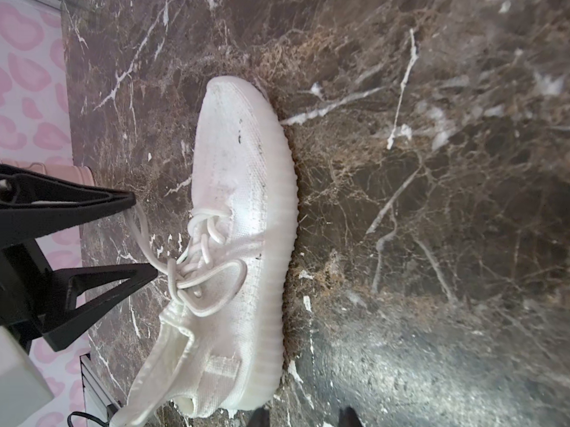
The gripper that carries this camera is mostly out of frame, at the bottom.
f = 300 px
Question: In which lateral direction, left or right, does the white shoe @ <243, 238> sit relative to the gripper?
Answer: left

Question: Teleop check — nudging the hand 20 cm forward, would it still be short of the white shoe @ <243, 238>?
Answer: no

